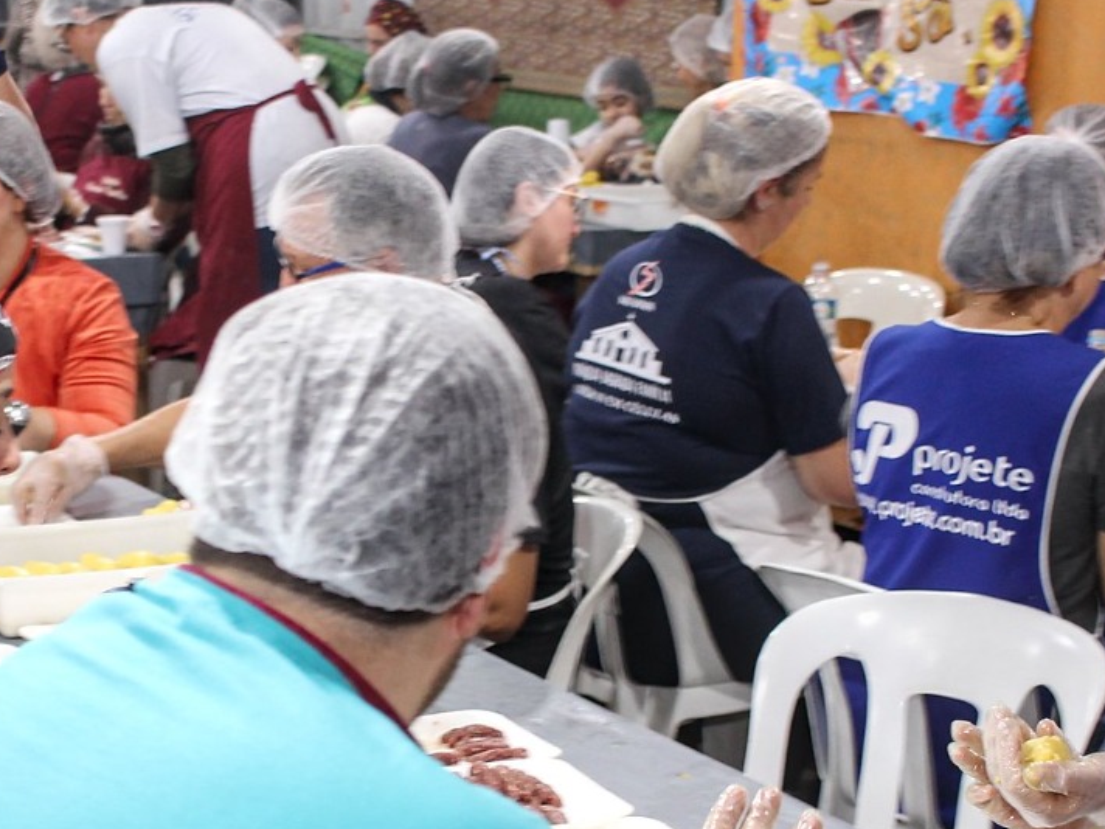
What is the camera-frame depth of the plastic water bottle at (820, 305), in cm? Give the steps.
Opposite edges: (814, 263), (831, 347)
Real span across the view ≈ 27.2 cm
Span in the image = sqrt((831 - 814)^2 + (347 - 263)^2) = 86 px
Focal length ≈ 2200 px
Distance from the camera = focal length * real span / span in the image = 2200 * 27.2 / 86 = 695.8 cm
